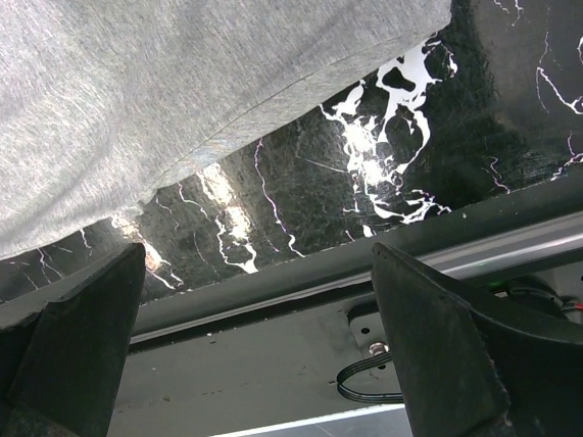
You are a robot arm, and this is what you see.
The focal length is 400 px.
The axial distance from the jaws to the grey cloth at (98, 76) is 12 centimeters.
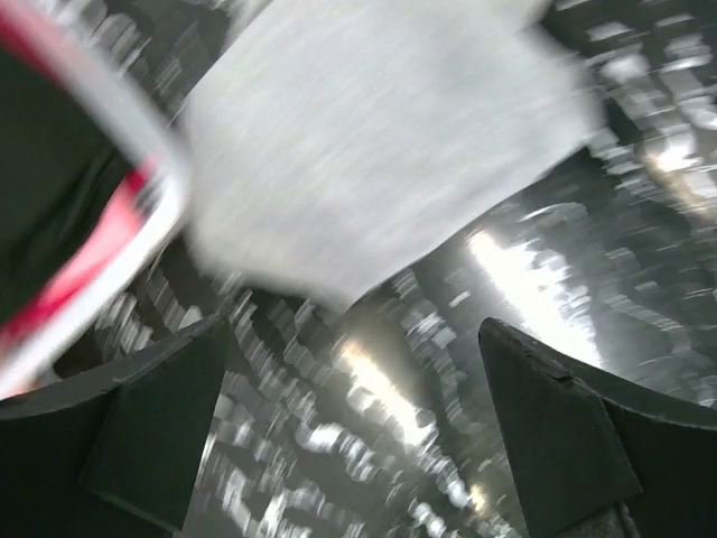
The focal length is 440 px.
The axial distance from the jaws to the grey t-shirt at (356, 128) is 23 centimeters.
